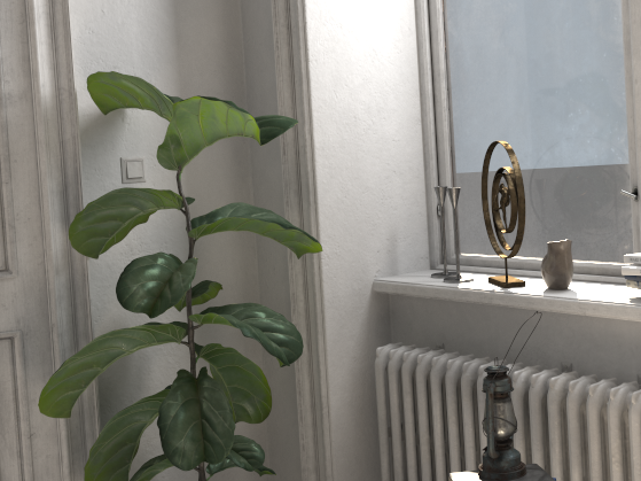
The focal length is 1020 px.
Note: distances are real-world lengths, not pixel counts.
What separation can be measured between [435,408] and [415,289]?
382mm

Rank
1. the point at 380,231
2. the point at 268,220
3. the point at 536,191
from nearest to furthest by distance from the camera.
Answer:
the point at 268,220 → the point at 536,191 → the point at 380,231

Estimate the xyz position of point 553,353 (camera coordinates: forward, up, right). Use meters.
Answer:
(2.81, -0.31, 0.65)

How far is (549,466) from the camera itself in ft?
8.84

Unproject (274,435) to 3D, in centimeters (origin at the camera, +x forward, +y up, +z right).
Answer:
(350, -66, -15)

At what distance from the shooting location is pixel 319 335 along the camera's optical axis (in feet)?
10.5

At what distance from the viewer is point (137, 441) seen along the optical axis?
3021 mm

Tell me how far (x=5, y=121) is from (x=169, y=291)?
2.56ft

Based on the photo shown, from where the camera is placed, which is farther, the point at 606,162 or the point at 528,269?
the point at 528,269

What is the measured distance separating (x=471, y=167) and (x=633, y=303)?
947 mm

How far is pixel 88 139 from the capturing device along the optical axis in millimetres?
3104

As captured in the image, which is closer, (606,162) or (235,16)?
(606,162)

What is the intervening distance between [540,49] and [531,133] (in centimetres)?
26

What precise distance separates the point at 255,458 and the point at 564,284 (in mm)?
981

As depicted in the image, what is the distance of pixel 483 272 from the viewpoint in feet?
10.7

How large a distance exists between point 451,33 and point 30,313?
5.20 feet

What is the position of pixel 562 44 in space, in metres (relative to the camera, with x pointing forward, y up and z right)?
(2.96, 0.58, 0.72)

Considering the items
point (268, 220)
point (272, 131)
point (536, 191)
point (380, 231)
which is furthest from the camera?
point (380, 231)

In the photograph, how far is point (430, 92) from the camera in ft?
11.1

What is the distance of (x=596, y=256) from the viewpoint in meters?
2.95

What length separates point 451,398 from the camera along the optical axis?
2.90m

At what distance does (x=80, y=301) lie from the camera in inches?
121

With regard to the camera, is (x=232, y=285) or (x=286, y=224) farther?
(x=232, y=285)
